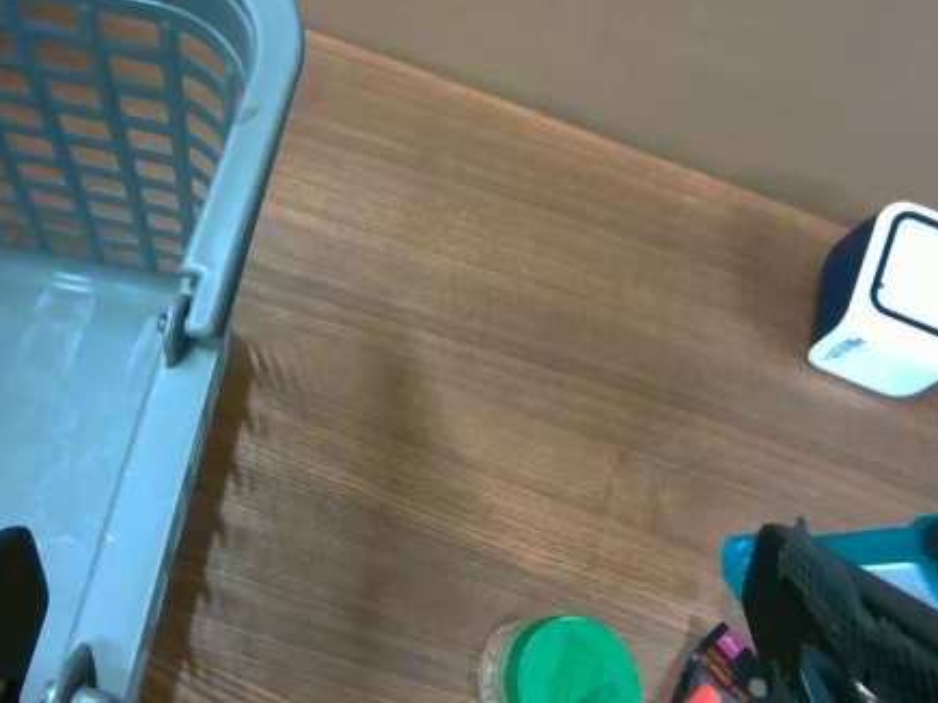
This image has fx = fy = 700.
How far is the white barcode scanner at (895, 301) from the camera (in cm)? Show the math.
Actual size: about 14.0 cm
Endpoints: (870, 388), (924, 208)
Size in the image = sqrt((924 - 870)^2 + (388 - 208)^2) = 188 px
Depth = focal length * actual size / size in the image = 700 * 14.0 / 188 = 52.1 cm
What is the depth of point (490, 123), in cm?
61.5
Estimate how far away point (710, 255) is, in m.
0.59
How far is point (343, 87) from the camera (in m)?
0.61
